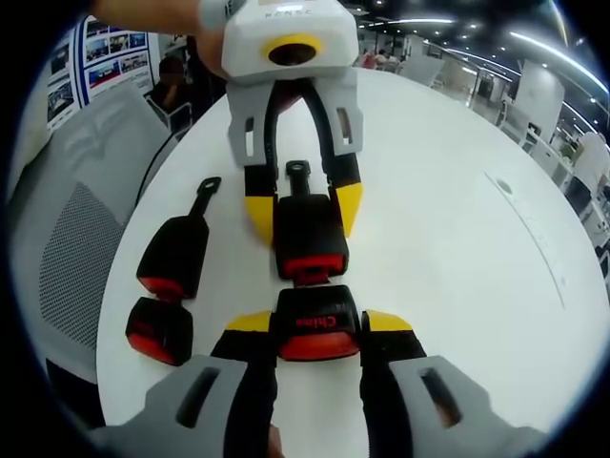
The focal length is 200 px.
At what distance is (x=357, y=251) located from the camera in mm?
174

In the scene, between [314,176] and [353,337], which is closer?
[353,337]

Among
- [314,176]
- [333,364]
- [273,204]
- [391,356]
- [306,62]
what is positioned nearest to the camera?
[391,356]

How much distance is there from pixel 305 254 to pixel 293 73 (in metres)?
0.117

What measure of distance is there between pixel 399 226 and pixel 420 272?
5.4 cm

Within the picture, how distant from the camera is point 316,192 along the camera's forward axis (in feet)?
0.709

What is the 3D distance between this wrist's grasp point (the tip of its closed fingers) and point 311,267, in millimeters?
38

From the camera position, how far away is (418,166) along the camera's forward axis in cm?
26.0

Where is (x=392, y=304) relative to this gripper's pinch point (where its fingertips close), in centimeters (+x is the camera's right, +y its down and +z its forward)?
(6.0, -0.3, 1.6)

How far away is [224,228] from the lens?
18.7 cm

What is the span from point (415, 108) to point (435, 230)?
46.1cm

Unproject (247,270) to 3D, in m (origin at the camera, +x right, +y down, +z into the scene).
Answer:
(-0.052, 0.034, 0.159)

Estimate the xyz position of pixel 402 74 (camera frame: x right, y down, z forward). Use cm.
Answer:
(73.3, -122.6, 113.2)

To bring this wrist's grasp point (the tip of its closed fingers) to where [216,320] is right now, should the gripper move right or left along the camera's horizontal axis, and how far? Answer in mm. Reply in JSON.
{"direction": "left", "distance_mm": 74}

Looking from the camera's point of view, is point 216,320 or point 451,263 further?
point 451,263

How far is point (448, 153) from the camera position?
0.296 metres

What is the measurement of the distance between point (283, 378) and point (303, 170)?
196 millimetres

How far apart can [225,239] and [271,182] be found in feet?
0.259

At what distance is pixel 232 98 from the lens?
0.107 m

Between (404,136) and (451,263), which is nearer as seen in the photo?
(451,263)

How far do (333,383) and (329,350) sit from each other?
31 millimetres

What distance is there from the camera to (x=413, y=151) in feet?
0.937

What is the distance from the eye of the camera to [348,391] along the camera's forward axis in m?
0.100

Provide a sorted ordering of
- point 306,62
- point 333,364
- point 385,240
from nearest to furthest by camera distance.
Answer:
point 306,62 < point 333,364 < point 385,240

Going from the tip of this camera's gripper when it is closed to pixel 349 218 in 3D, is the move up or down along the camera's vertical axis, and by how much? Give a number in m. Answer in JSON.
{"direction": "up", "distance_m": 0.070}

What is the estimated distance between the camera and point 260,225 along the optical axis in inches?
6.00

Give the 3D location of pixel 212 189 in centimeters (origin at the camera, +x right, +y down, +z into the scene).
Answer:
(-11.6, -4.7, 21.5)
